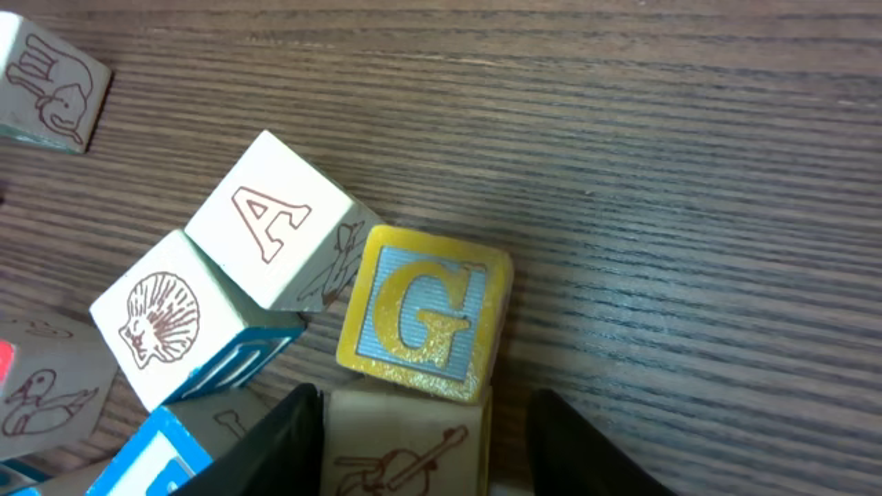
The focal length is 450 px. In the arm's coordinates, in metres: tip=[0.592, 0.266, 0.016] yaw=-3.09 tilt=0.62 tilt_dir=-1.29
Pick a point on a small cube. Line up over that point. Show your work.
Small cube: at (280, 226)
Where the gripper would land: (436, 410)
Offset right in the image ≈ -0.033 m
Offset up in the image ≈ 0.039 m
Image right, in the arm's axes = (cos(yaw), sin(yaw)) = (cos(-3.09), sin(-3.09)) = (-0.999, -0.052)
Image up, in the arm's axes = (-sin(yaw), cos(yaw)) = (0.052, -0.999)
Move = offset right × image right + offset up × image up = -0.033 × (-0.999, -0.052) + 0.039 × (0.052, -0.999) = (0.035, -0.037) m
Goal = tip + move = (0.592, 0.266) + (0.035, -0.037) = (0.627, 0.229) m
Distance to move = √(0.035² + (-0.037)²) = 0.051 m
Lined up already (within 0.02 m)? 0.051 ≥ 0.02, so no
